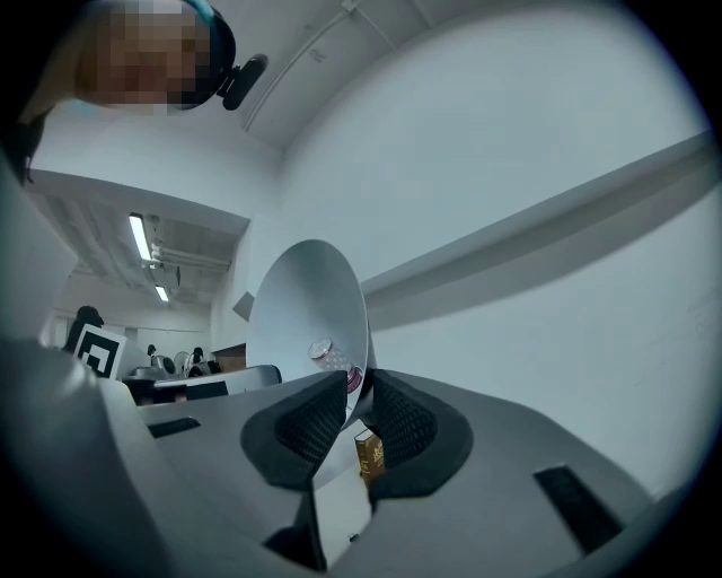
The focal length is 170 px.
Q1. What is the distance between the camera and pixel (x=416, y=177)?
A1. approx. 451 mm

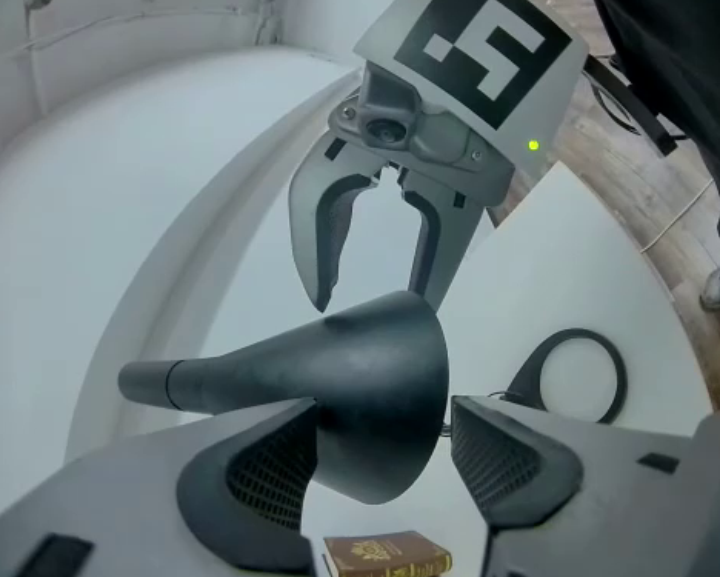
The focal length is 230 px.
Q2. What is the distance between the camera and pixel (x=394, y=328)?
A2. approx. 107 mm

